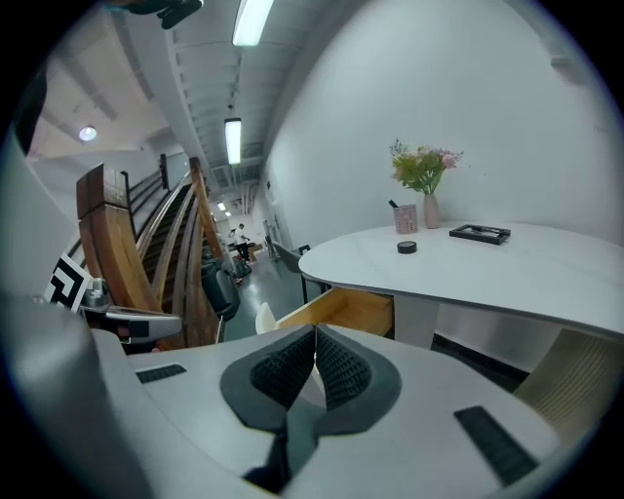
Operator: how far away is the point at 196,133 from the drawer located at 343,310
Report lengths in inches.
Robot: Approx. 117.8 inches
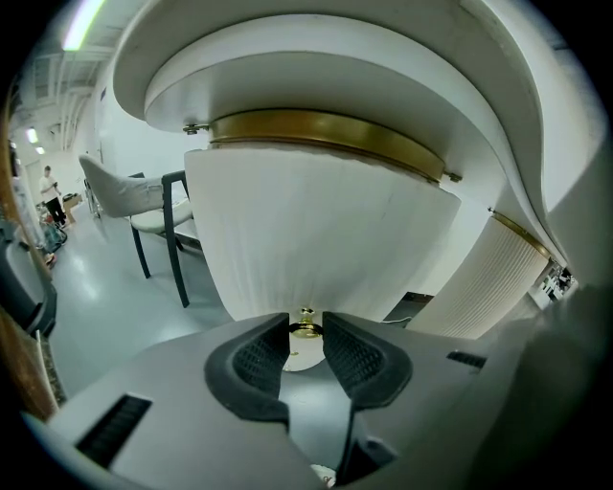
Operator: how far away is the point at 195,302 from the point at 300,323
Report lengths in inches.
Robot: Approx. 34.7 inches
